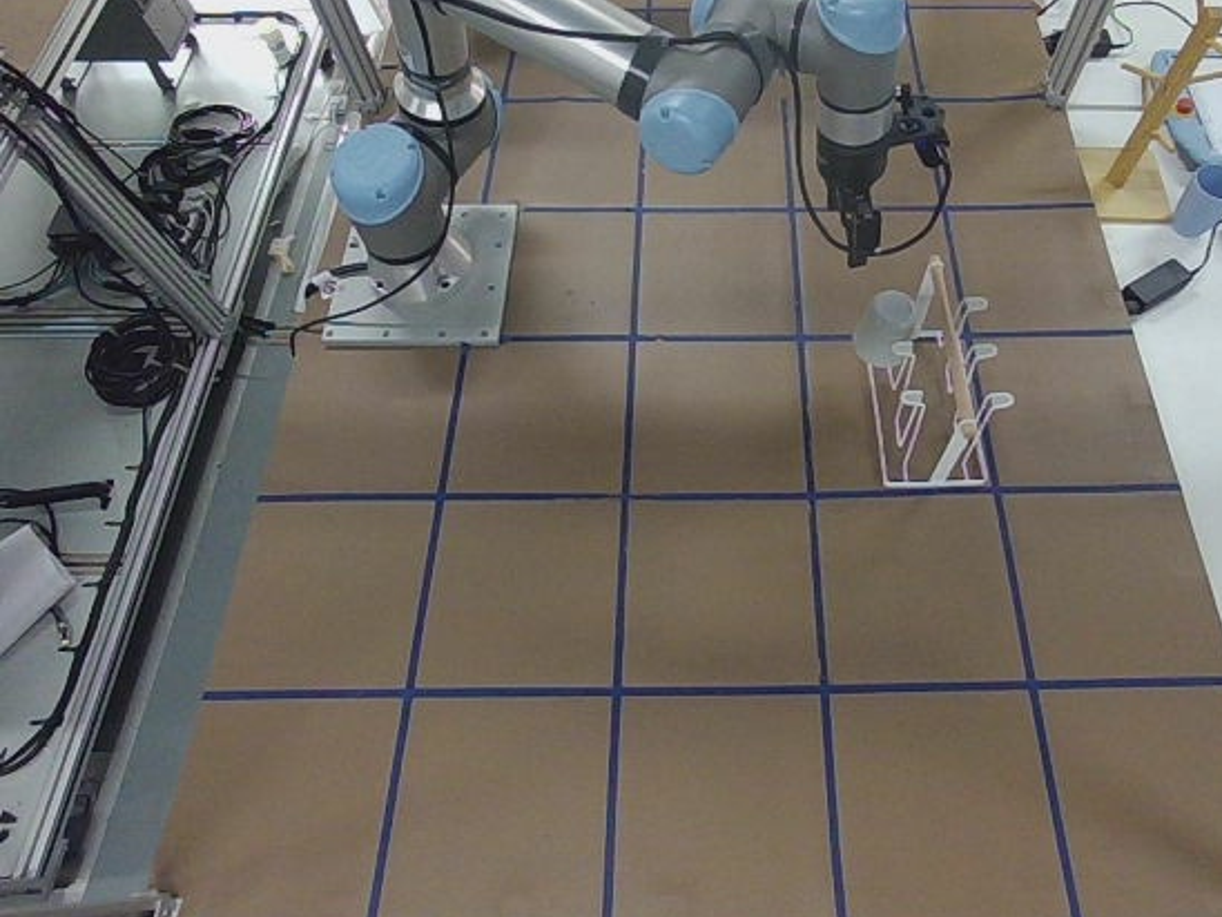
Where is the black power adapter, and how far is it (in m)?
(1171, 275), 1.296 m
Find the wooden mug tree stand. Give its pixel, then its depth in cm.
(1131, 181), 139.9 cm
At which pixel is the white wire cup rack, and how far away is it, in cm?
(930, 413), 111.6 cm
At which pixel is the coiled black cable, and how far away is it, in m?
(141, 360), 1.981 m
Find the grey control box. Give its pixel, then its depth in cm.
(146, 14), 218.6 cm
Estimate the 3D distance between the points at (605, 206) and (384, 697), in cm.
76.0
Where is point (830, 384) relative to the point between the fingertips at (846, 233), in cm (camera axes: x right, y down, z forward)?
0.6, 18.1, 16.8
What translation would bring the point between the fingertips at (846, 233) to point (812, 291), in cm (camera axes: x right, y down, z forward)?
-1.0, 4.3, 24.4
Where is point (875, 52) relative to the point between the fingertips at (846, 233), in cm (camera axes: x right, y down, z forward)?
-1.7, -11.2, -25.8
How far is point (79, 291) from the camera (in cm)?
202.1
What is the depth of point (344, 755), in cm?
91.3
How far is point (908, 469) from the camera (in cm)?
106.7
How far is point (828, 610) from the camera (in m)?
0.987
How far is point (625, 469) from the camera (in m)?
1.081
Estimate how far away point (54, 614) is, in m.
1.620
